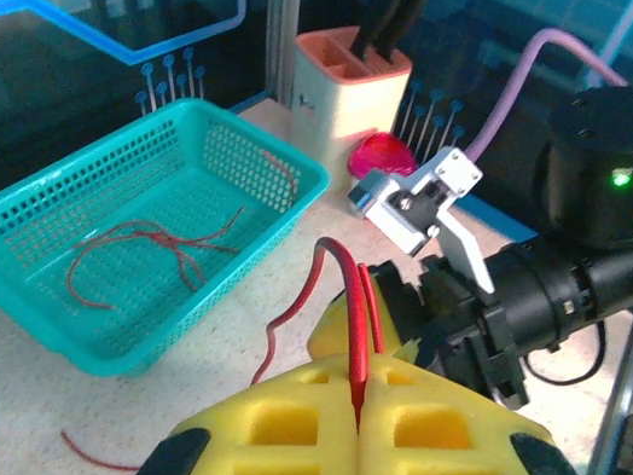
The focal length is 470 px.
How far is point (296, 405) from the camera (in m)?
0.071
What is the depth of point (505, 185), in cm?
75.2
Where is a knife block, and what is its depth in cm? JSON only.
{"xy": [347, 97], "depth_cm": 60.2}
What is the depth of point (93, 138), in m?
0.658
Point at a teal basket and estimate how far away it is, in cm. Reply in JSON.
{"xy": [189, 163], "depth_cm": 70.6}
